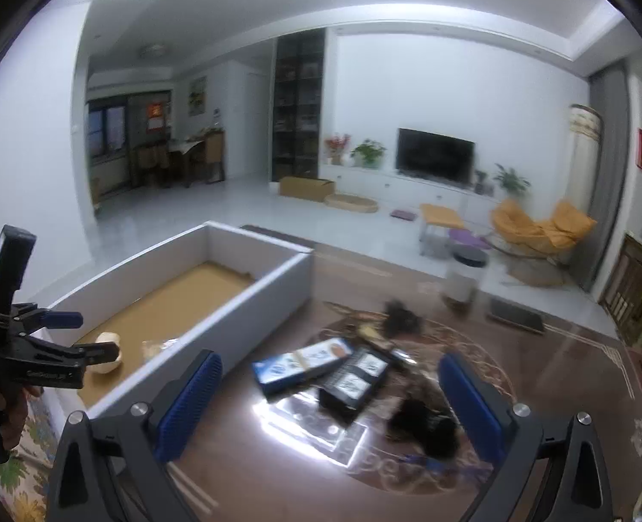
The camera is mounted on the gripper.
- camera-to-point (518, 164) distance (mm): 2158
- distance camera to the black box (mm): 313
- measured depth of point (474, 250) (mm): 516
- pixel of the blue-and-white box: (302, 364)
